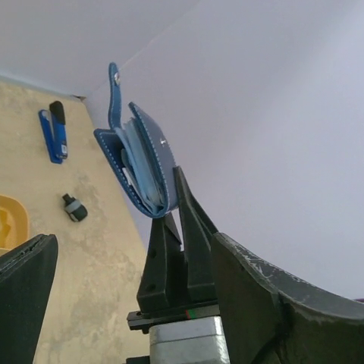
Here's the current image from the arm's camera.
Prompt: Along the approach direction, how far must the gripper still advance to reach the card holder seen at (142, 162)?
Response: 7.3 cm

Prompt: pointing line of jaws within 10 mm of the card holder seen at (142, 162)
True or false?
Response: false

